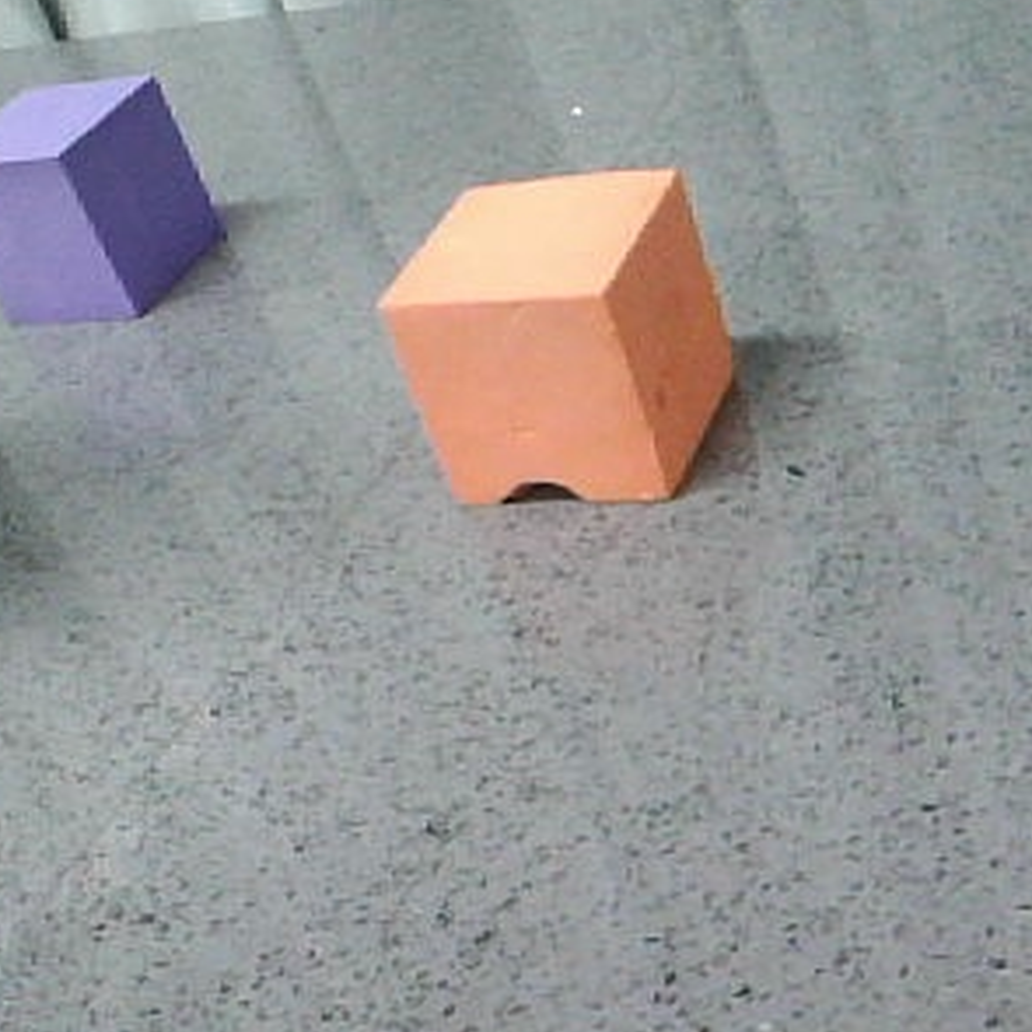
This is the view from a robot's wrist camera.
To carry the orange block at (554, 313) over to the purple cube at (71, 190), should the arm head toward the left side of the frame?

yes

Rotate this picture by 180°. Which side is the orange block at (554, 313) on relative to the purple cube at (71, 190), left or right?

left

